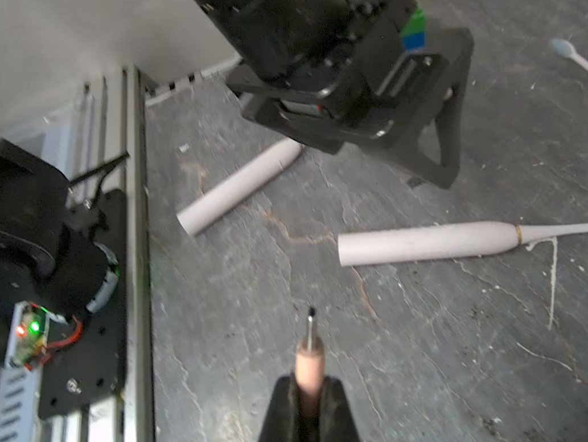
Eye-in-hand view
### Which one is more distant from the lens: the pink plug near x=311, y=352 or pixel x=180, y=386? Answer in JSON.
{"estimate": "pixel x=180, y=386"}

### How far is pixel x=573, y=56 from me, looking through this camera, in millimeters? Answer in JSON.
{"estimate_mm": 348}

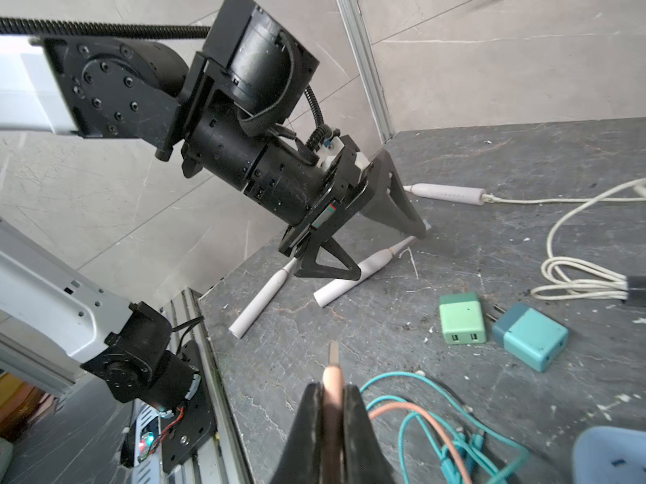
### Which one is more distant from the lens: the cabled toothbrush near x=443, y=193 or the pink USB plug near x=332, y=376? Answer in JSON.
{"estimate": "cabled toothbrush"}

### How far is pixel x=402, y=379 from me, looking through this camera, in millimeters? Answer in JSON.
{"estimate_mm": 286}

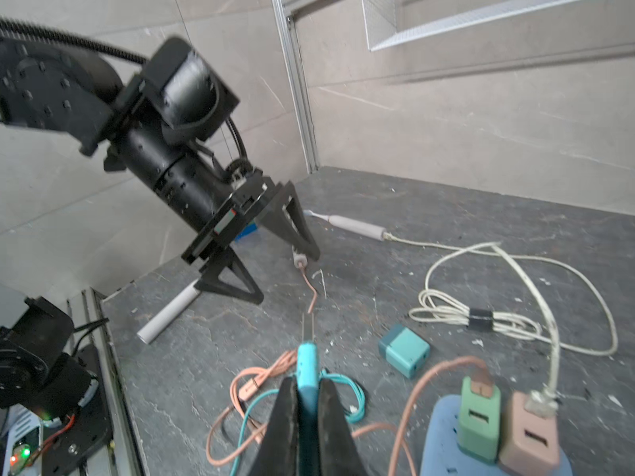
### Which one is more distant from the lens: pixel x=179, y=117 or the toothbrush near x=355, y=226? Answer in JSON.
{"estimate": "toothbrush near x=355, y=226"}

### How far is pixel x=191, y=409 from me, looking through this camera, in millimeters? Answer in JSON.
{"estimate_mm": 329}

